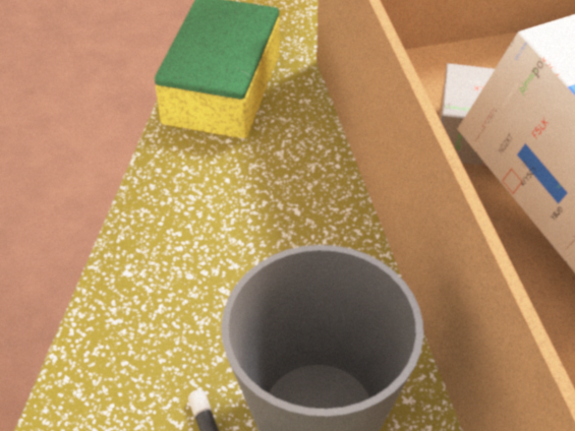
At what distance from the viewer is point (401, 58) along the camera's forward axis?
0.42 m

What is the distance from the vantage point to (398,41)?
0.43m

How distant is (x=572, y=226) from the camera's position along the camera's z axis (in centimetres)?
43.5

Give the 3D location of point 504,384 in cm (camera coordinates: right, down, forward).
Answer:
(8.8, 6.9, 35.6)

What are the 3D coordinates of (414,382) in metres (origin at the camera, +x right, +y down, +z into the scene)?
(0.064, 0.084, 0.440)

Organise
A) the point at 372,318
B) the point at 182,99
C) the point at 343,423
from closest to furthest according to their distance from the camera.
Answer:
the point at 343,423
the point at 372,318
the point at 182,99

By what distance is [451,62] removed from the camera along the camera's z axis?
1.950ft

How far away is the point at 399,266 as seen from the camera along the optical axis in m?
0.48

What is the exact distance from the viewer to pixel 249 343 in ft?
1.31

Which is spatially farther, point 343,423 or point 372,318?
point 372,318

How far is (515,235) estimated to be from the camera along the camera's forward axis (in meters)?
0.50

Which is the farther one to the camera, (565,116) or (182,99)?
(182,99)

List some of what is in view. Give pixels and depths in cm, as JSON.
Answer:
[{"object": "sponge", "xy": [219, 66], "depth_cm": 53.7}, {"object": "cup", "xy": [321, 348], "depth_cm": 43.4}]

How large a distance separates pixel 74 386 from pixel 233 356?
12.2cm

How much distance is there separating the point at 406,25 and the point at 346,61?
9.2 cm

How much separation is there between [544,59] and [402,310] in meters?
0.14

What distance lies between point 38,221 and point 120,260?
50.26 inches

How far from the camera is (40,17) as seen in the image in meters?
2.12
